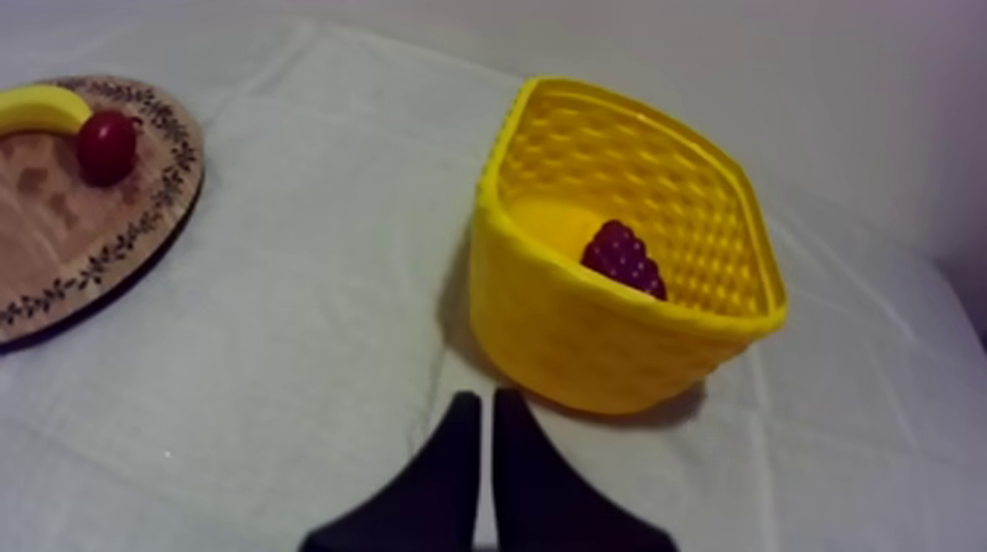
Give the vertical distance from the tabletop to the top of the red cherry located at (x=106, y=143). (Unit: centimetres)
About 4.6 cm
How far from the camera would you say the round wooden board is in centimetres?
About 28.4 cm
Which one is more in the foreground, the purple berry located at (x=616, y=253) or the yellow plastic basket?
The purple berry
